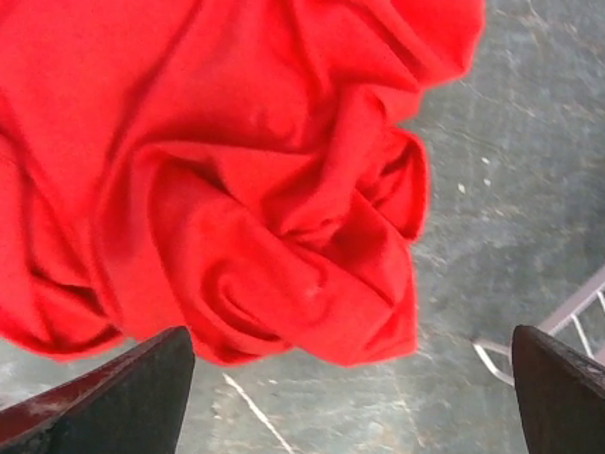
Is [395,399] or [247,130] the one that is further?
[395,399]

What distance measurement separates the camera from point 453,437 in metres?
0.357

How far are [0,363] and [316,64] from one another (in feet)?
0.674

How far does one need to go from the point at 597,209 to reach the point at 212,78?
0.304 meters

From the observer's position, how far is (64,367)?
0.274 meters

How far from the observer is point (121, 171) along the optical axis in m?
0.250

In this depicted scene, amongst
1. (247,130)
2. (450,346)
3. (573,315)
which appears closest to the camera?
(247,130)

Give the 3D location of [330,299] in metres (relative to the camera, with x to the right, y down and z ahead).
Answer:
(0.014, 0.036, 0.273)

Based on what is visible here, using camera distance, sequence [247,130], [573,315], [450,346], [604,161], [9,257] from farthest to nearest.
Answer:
1. [604,161]
2. [450,346]
3. [573,315]
4. [247,130]
5. [9,257]

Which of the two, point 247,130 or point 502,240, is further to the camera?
point 502,240

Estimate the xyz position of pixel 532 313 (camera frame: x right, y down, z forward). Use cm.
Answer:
(16.5, 6.2, 37.7)

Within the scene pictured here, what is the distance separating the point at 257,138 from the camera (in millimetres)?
271

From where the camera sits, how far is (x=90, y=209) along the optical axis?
0.823 ft

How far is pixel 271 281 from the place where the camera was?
26.7 cm

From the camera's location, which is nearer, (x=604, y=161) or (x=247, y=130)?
(x=247, y=130)

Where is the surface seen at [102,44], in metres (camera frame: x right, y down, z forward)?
(-0.081, -0.074, 0.239)

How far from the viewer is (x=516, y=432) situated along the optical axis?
0.376m

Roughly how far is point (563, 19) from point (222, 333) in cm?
31.7

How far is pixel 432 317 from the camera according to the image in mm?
347

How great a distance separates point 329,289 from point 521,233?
17.2cm

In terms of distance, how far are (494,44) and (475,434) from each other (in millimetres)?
264

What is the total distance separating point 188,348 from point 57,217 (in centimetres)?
13.5

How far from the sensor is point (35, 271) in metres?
0.255
